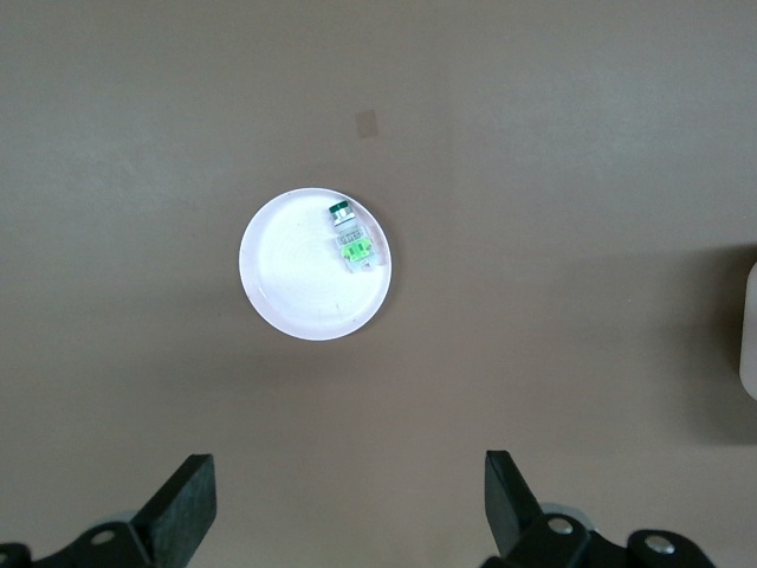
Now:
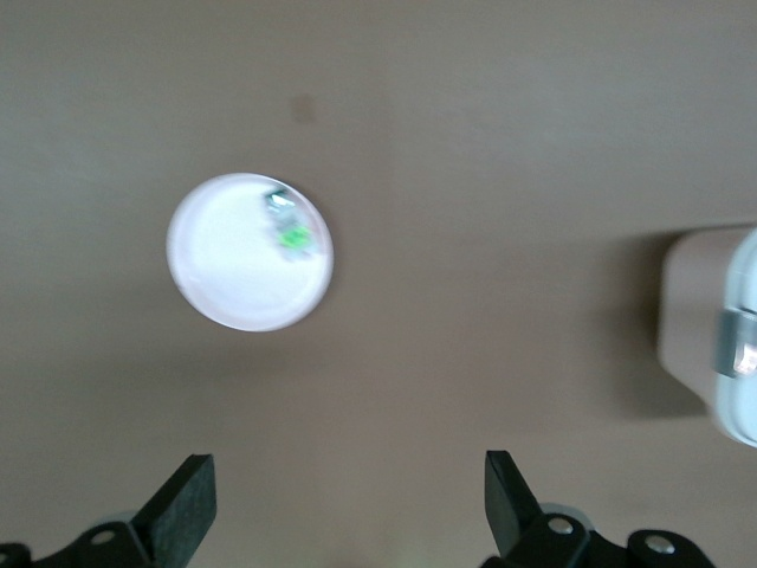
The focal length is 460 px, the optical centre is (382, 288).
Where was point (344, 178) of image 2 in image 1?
[406, 191]
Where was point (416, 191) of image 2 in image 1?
[478, 203]
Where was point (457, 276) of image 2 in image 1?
[518, 289]
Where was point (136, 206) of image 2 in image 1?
[209, 218]
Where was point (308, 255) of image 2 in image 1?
[369, 266]
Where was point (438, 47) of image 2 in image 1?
[501, 61]
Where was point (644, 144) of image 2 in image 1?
[721, 153]
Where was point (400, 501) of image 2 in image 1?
[455, 515]
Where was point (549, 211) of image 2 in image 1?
[616, 223]
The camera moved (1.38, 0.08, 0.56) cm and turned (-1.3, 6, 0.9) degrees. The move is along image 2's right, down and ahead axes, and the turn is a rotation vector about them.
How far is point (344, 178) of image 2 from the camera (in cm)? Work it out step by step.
Match in image 1: (406, 191)
Lens distortion: small
Without the rotation = (406, 191) rotated by (1.3, -6, -0.9) degrees = (356, 180)
Parallax in x = 356 - 344 = 12 px
Pixels from centre = 356 - 382 = -26 px
Depth = (focal length · move right - pixels from centre · move ahead) / parallax = (460 · 1.38 - (-26) · 0.56) / 12 = (634.8 - (-14.56)) / 12 = 649.36 / 12 = 54.1 cm
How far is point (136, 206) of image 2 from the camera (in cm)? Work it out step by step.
Match in image 1: (209, 218)
Lens distortion: small
Without the rotation = (209, 218) rotated by (1.3, -6, -0.9) degrees = (150, 207)
Parallax in x = 150 - 136 = 14 px
Pixels from centre = 150 - 382 = -232 px
Depth = (focal length · move right - pixels from centre · move ahead) / parallax = (460 · 1.38 - (-232) · 0.56) / 14 = (634.8 - (-129.92)) / 14 = 764.72 / 14 = 54.6 cm
